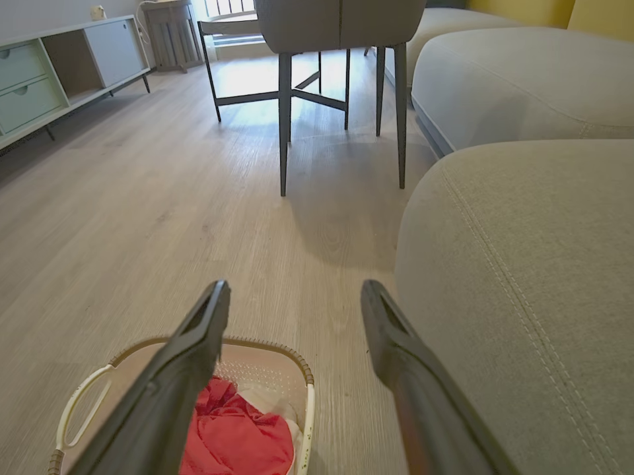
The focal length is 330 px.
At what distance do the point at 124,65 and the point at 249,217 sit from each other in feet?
6.146

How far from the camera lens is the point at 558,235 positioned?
291 mm

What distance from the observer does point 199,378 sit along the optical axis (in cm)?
8.4

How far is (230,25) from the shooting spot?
1.240 metres

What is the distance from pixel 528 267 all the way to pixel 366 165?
38.13 inches

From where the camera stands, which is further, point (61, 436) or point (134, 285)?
point (134, 285)

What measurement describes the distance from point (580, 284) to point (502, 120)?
64.0 centimetres

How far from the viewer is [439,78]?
3.877ft

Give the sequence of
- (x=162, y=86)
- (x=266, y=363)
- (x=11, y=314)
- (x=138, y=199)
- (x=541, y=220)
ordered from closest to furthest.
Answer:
(x=541, y=220), (x=266, y=363), (x=11, y=314), (x=138, y=199), (x=162, y=86)

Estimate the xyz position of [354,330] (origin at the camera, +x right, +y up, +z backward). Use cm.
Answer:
(7.1, -18.0, -64.3)

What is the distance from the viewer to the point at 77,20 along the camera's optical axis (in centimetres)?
196.5

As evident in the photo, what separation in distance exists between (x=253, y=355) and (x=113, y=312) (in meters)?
0.463

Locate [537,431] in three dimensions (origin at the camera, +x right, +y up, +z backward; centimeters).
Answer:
(14.5, -12.8, -22.1)

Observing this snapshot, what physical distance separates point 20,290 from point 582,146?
119.2 centimetres

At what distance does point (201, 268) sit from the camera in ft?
2.683

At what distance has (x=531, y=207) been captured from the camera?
12.84 inches

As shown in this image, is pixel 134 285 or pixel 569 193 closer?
pixel 569 193

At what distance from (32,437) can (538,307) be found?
0.725 metres

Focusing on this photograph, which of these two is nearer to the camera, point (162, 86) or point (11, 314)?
point (11, 314)

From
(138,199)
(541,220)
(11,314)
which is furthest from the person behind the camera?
(138,199)

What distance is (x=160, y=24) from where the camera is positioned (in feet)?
8.231

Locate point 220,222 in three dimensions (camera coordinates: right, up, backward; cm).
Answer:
(-29.5, 4.6, -98.0)

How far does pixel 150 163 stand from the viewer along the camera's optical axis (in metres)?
1.375
